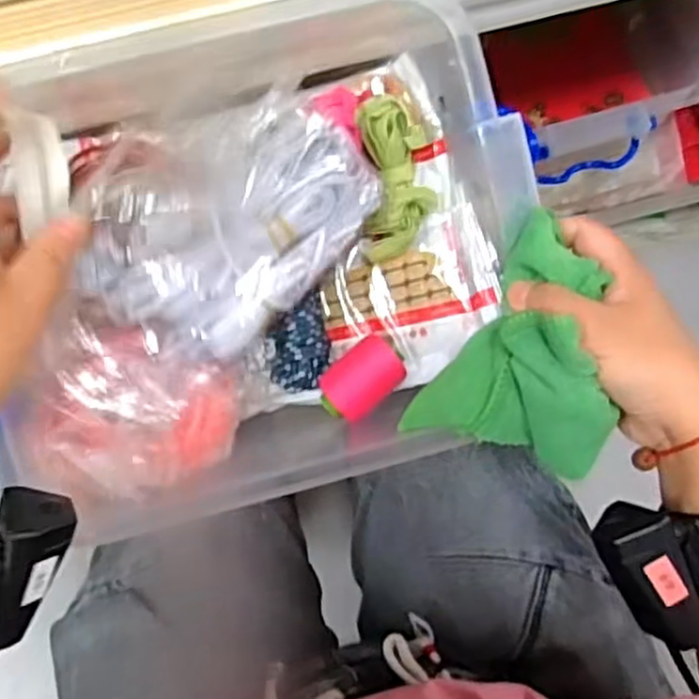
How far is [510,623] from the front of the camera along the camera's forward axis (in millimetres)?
463

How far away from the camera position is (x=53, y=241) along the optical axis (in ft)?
1.09

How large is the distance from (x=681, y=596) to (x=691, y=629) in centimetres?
2.1

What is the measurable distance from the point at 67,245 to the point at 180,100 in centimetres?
11.3

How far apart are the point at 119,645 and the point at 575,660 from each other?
0.947 feet

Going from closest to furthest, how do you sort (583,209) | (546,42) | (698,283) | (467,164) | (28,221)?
1. (28,221)
2. (467,164)
3. (546,42)
4. (583,209)
5. (698,283)

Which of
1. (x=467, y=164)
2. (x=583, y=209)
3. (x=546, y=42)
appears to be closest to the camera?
(x=467, y=164)

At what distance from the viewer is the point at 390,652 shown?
17.73 inches

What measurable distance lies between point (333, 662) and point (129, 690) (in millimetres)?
133

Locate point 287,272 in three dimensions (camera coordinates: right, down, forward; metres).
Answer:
(-0.034, -0.042, 0.393)

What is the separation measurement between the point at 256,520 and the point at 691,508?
0.915 ft

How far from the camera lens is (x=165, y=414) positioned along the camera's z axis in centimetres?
41.5

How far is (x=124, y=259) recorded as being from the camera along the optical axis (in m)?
0.37

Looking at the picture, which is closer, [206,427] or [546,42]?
[206,427]

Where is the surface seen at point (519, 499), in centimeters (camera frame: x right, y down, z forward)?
(11.4, 10.1, 50.3)

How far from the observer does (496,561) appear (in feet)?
1.59

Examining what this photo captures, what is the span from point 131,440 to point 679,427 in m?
0.28

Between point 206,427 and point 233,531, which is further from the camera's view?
point 233,531

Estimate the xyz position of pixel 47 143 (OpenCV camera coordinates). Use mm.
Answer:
(-149, -102, 353)

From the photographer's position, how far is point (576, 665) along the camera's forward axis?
0.45m

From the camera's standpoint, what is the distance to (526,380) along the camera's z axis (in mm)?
380

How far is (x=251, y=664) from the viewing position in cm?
48.9

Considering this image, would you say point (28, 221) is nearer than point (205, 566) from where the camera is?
Yes
